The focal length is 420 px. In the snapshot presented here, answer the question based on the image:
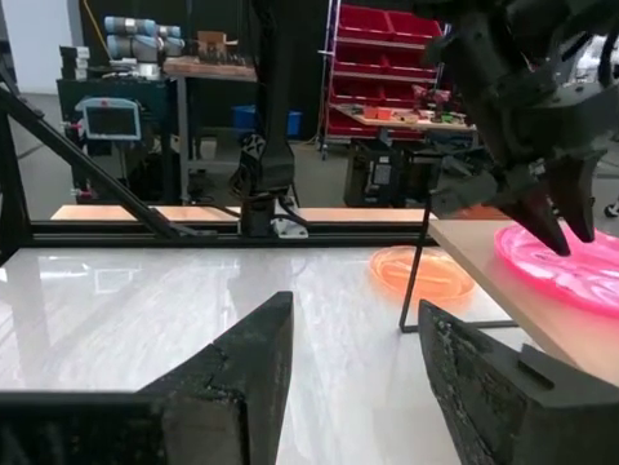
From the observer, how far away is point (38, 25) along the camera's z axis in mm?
4333

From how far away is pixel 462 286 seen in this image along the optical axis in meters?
0.601

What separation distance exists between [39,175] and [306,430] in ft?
11.371

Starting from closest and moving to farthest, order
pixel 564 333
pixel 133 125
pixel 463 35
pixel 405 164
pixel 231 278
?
pixel 564 333 → pixel 463 35 → pixel 231 278 → pixel 133 125 → pixel 405 164

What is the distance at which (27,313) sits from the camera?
0.474m

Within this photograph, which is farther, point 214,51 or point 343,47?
point 343,47

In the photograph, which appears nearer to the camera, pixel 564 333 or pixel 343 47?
pixel 564 333

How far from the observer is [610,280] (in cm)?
33.0

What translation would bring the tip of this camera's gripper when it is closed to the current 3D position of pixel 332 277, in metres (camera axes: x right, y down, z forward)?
(0.022, 0.045, 0.497)

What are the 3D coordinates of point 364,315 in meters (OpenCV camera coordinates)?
(0.069, 0.105, 0.526)

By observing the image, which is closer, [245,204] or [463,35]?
[463,35]

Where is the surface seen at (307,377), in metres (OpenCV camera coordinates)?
(-0.002, 0.147, 0.421)

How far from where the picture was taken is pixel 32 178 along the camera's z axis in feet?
9.902

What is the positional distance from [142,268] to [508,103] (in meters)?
0.493

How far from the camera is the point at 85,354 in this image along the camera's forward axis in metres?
0.423

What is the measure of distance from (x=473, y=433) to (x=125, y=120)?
256.6 centimetres

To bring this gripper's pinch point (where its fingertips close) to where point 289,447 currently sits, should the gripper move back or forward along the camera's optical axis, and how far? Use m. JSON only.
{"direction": "forward", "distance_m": 0.237}

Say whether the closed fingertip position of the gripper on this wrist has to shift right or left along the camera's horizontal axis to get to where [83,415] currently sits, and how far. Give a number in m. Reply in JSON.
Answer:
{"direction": "left", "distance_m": 0.030}

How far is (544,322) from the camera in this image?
0.937 ft

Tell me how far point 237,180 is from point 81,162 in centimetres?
21.6

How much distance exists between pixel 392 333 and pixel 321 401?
0.141 meters

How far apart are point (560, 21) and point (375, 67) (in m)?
3.567

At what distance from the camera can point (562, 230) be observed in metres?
0.379

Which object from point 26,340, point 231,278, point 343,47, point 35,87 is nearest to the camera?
point 26,340

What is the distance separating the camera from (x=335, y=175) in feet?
11.959

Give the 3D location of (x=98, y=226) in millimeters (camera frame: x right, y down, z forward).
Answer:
(-332, -9, 653)

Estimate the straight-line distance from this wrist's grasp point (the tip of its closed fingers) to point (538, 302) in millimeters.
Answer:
256
